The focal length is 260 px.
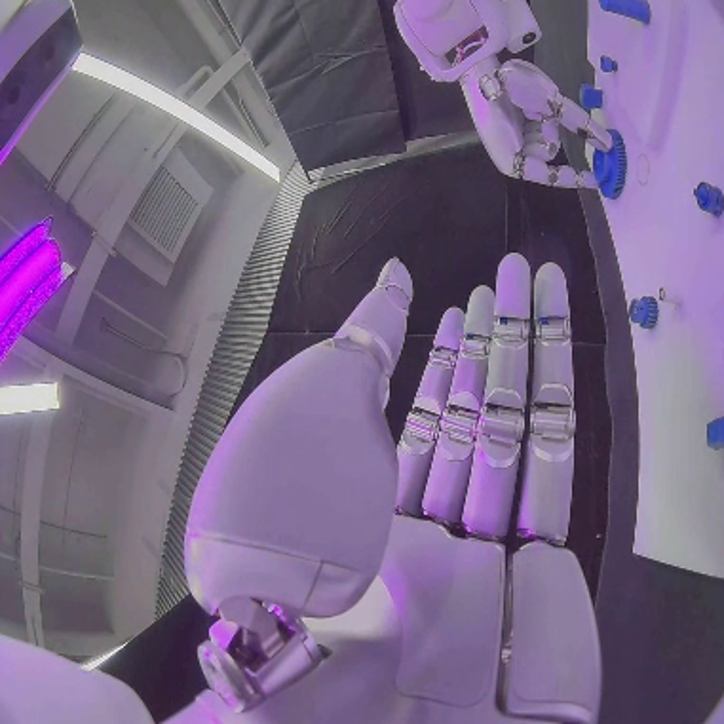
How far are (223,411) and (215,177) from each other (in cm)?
178.3

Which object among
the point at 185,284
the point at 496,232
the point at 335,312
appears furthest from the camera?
the point at 185,284

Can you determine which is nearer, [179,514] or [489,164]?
[489,164]

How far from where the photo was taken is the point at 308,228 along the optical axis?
1304 mm

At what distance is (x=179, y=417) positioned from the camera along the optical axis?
1417 millimetres

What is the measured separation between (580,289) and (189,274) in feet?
7.788

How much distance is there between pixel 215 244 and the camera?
1881 mm

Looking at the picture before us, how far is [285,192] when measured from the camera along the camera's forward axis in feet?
5.291

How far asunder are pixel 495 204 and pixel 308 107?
3.121ft

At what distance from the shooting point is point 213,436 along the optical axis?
1.191 metres

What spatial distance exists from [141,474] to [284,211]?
170.0 cm

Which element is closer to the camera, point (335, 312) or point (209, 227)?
point (335, 312)

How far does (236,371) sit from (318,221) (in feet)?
2.480

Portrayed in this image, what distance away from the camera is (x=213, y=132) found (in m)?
1.276

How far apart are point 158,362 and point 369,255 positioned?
65.45 inches

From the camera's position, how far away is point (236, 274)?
1.597 meters

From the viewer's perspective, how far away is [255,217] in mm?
1757

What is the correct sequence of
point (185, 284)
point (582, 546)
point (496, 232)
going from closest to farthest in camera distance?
1. point (582, 546)
2. point (496, 232)
3. point (185, 284)

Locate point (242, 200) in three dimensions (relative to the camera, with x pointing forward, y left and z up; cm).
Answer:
(199.3, 105.8, 114.1)

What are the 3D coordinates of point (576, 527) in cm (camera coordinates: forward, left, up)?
(45.4, -52.6, -32.5)

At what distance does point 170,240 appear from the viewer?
166.2 centimetres

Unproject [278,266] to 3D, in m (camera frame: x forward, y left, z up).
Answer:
(1.338, 0.456, 0.415)
